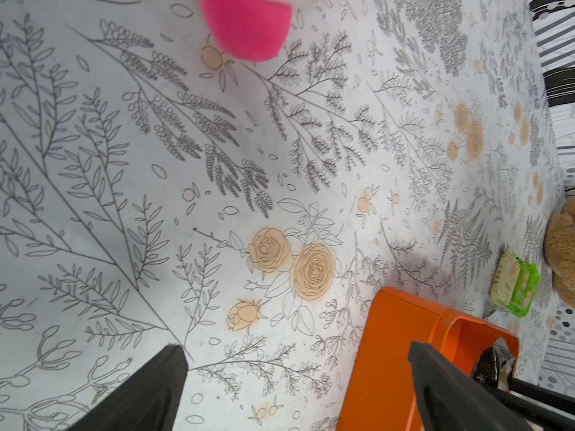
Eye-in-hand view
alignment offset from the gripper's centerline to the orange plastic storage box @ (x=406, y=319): 89 mm right / 62 mm down
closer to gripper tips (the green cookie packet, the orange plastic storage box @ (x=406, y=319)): the orange plastic storage box
